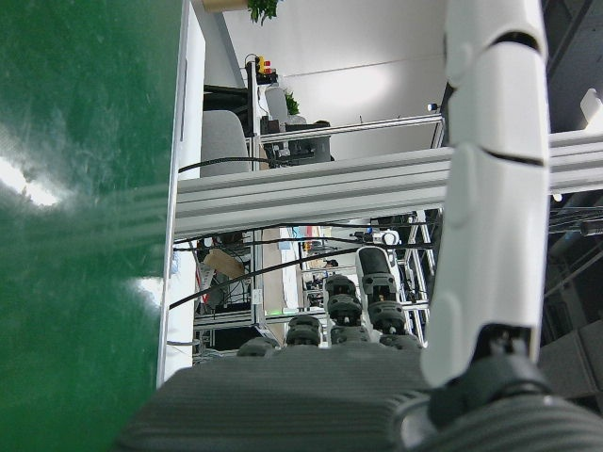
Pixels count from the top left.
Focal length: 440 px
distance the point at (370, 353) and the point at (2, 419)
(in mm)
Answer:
Roughly 134 mm.
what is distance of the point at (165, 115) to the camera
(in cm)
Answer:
Roughly 35.5 cm.
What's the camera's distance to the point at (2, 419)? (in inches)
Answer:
Roughly 5.8 in.
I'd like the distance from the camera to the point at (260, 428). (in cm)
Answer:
Roughly 7.3 cm.
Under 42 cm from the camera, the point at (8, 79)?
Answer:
Yes.
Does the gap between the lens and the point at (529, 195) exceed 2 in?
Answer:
Yes.
